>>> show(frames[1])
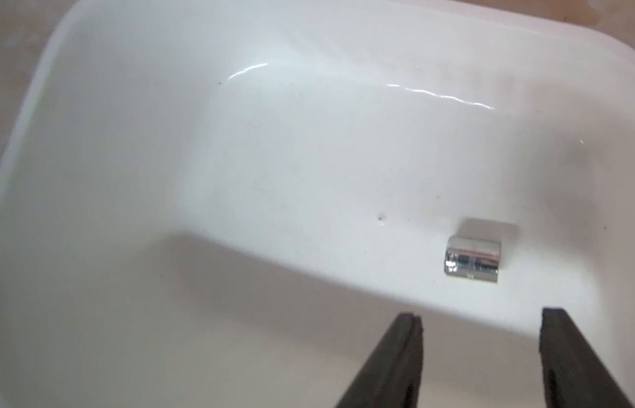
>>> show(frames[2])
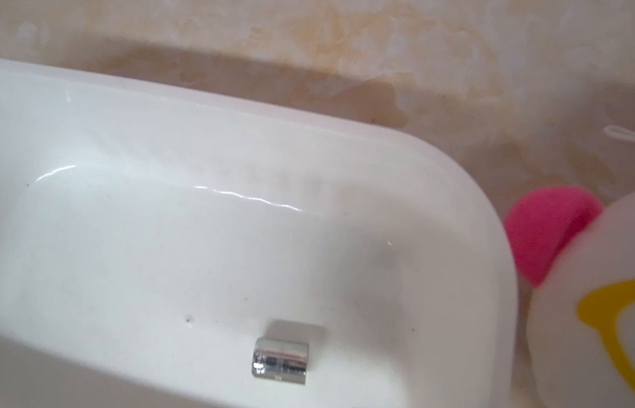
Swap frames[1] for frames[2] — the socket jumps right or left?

left

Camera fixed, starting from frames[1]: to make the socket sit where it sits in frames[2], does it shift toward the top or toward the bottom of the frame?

toward the bottom

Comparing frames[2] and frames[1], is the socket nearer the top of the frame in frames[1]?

yes

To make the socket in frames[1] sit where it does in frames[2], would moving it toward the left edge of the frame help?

yes

